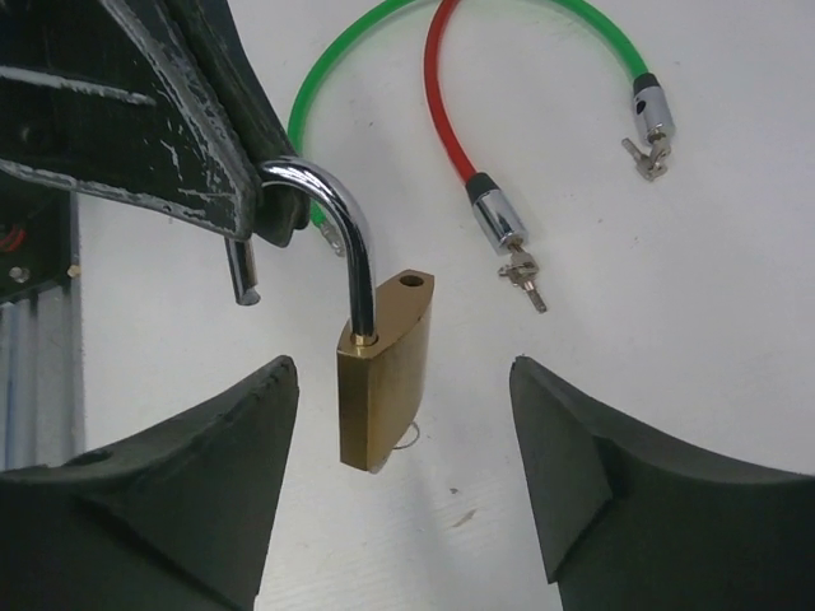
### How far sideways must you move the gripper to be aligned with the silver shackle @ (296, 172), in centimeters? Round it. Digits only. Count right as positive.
-2

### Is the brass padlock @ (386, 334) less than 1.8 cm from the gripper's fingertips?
no

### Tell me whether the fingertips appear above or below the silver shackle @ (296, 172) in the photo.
below

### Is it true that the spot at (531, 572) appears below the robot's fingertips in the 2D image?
yes

